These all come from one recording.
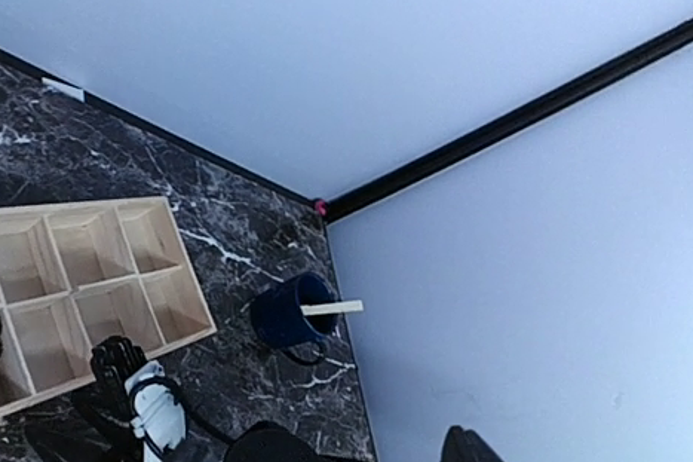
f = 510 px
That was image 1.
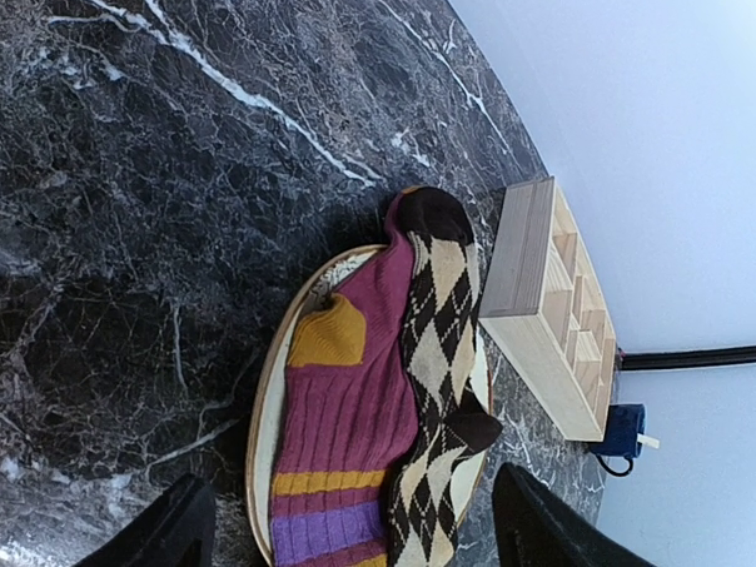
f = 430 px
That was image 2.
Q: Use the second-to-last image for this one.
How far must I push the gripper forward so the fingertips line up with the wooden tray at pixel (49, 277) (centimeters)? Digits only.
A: 28.8
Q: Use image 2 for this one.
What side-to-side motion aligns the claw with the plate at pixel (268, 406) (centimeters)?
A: 3.3 to the left
